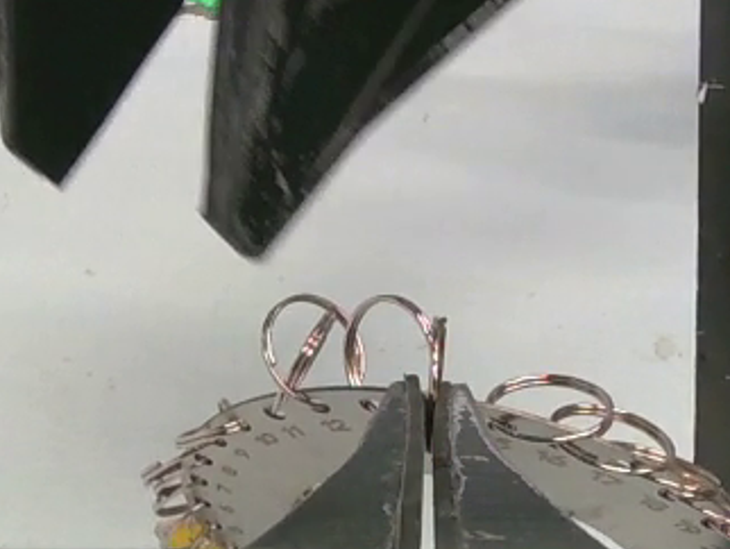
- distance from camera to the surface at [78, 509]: 414 mm
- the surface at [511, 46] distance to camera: 577 mm
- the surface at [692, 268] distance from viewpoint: 462 mm
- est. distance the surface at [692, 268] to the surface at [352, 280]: 182 mm
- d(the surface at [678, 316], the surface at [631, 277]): 33 mm
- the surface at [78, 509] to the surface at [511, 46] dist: 379 mm
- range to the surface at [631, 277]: 462 mm
